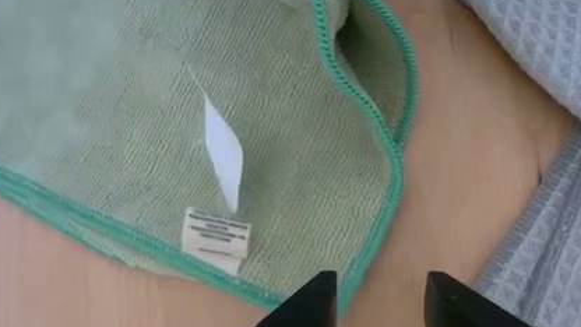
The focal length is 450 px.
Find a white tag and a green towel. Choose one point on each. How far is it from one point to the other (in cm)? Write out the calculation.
White tag: at (222, 144), depth ≈ 19.3 cm
Green towel: at (62, 56), depth ≈ 20.8 cm
Difference in the image plane ≈ 9.1 cm
Depth difference = 20.8 - 19.3 = 1.5 cm
Straight-line distance = √(difference in the image plane² + depth difference²) = √(9.1² + 1.5²) = 9.2 cm
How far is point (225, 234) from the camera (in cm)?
18.6
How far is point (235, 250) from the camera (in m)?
0.18
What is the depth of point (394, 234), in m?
0.18
